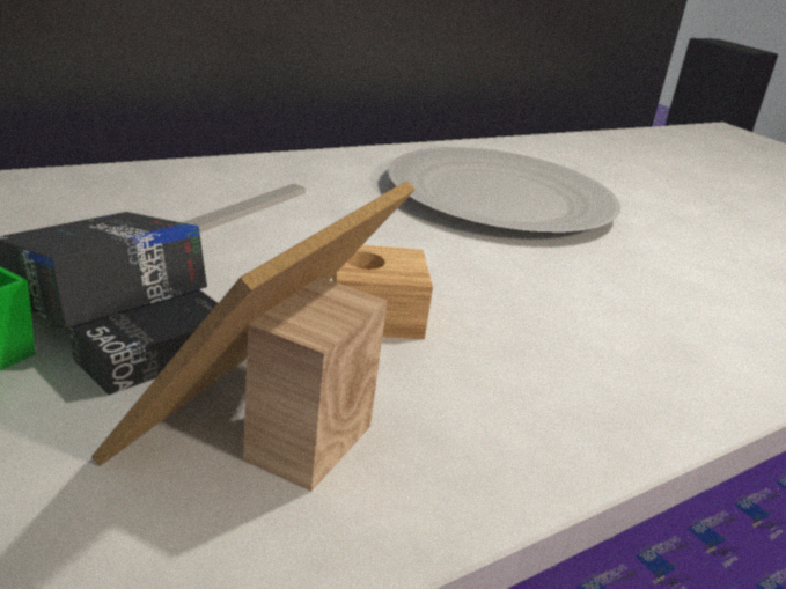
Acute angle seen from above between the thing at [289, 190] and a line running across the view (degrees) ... 57
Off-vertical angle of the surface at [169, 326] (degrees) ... 90
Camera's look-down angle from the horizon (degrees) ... 28
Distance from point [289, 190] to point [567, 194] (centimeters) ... 30.8
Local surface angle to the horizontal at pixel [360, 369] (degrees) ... 90
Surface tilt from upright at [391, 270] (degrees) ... 90
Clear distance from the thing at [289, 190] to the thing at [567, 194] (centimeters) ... 8.8
